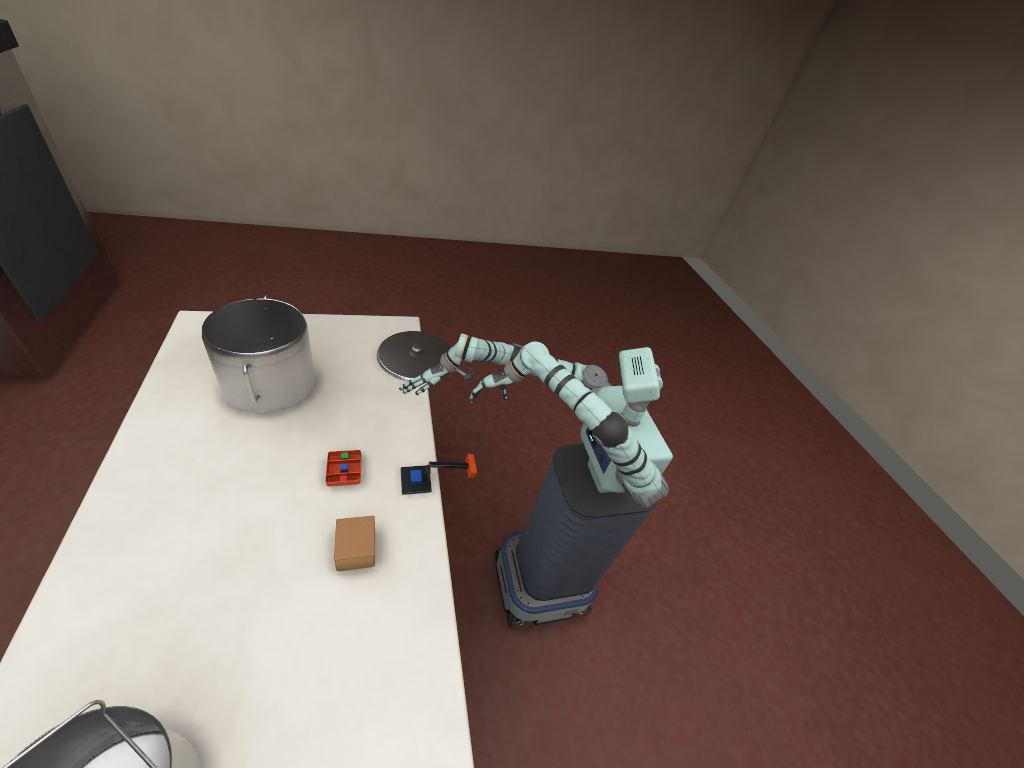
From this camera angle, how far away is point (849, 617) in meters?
2.58

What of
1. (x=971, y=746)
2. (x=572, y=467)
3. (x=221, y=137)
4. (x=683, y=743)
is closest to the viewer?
(x=572, y=467)

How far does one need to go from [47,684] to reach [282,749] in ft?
1.98

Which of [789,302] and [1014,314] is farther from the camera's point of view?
[789,302]

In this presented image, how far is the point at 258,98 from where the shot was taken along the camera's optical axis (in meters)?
3.77

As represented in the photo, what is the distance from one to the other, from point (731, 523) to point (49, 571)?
10.608 feet

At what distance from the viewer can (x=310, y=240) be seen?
14.597 ft

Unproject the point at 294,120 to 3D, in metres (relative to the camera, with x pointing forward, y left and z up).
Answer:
(3.931, 1.930, 2.339)

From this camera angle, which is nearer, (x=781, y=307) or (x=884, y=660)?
(x=884, y=660)

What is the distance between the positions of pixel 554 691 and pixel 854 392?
3.85 m

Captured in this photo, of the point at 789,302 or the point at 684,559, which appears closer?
the point at 684,559

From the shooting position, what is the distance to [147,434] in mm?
1628

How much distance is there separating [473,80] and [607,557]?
415.6 cm

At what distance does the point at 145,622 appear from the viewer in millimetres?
1219

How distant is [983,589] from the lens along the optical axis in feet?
9.54

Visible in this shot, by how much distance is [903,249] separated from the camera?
12.102 ft

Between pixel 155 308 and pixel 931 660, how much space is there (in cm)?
553.0

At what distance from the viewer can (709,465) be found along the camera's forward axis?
3.25 meters

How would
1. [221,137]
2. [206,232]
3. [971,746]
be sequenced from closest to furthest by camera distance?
1. [971,746]
2. [221,137]
3. [206,232]

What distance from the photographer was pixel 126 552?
4.379 feet

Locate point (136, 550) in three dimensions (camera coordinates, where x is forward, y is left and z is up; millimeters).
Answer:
(1344, 1139, -505)

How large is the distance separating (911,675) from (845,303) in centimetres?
307.5

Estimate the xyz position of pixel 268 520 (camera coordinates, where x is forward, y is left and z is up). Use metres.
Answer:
(1.485, 0.816, -0.458)
